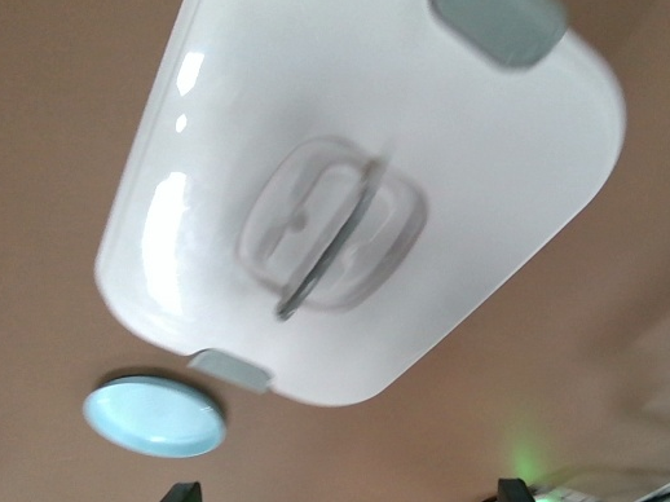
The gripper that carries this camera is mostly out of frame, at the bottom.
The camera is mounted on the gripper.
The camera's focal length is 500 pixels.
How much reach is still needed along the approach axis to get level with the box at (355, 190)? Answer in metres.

0.147

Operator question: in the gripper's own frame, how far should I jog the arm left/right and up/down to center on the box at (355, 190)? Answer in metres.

0.004 to the left, then 0.113 up

